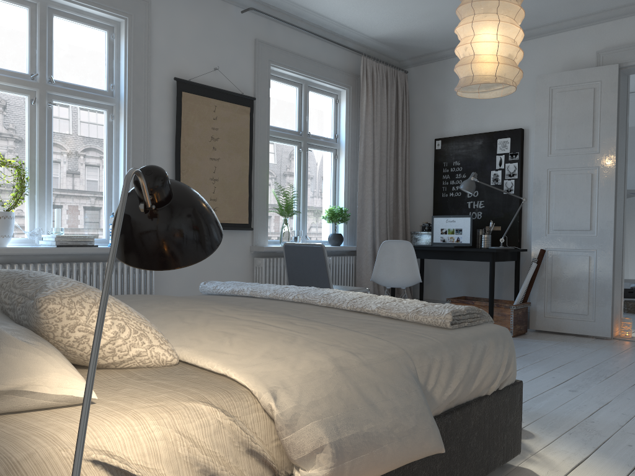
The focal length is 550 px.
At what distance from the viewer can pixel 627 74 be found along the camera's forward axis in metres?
4.84

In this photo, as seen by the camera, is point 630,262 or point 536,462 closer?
point 536,462

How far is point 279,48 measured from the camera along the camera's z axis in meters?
4.91

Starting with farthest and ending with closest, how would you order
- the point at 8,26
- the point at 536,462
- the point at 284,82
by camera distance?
the point at 284,82, the point at 8,26, the point at 536,462

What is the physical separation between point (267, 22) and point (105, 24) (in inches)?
58.5

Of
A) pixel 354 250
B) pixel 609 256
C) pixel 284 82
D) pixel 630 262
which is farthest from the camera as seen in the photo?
pixel 630 262

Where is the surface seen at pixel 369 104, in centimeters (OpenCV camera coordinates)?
(52, -144, 552)

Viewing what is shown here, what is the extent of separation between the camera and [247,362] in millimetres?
1274

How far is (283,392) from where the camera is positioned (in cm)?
118

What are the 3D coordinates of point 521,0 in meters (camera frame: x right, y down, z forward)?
(1.01, -1.23, 2.73)

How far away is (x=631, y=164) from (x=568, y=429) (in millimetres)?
5912

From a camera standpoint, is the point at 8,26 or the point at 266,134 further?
the point at 266,134

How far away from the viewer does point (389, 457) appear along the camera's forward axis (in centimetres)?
126

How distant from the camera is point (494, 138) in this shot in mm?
5421

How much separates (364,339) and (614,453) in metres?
1.33

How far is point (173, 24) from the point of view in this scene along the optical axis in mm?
4149

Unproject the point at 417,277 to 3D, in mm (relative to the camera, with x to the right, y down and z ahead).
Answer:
(871, 262, 4810)

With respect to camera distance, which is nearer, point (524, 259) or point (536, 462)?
point (536, 462)

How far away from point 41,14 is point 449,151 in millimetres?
3894

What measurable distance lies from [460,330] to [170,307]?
969mm

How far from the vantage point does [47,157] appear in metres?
3.60

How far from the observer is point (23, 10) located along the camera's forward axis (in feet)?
11.5

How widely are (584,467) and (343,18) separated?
4177 mm
